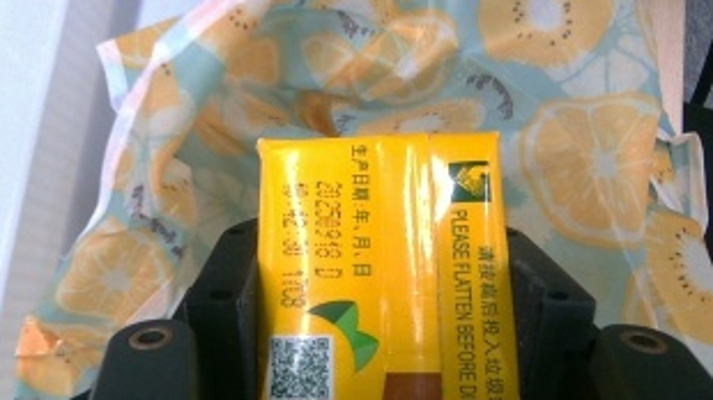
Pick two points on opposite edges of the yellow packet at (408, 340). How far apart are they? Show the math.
Physical size: about 4.4 cm
Edges: (261, 340), (514, 340)
Size in the image = 514 - 261 = 253 px
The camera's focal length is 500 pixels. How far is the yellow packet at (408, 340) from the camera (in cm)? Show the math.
Depth = focal length * physical size / size in the image = 500 * 4.4 / 253 = 8.7 cm
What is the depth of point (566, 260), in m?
0.15
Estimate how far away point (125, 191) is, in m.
0.15
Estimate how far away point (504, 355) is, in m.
0.09
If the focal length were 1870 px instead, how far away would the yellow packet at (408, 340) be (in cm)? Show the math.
Depth = focal length * physical size / size in the image = 1870 * 4.4 / 253 = 32.5 cm
